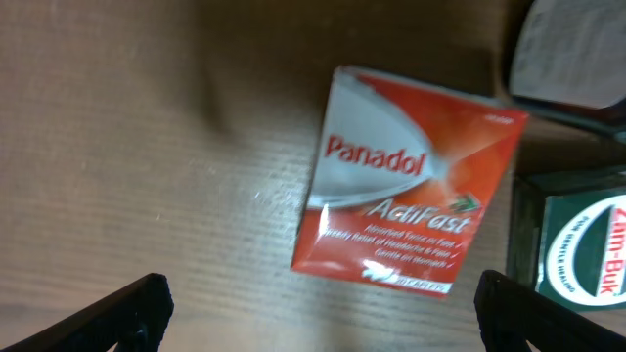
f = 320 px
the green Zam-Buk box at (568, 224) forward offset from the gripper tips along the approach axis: 3.9cm
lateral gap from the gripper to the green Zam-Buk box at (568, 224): 10.7cm right
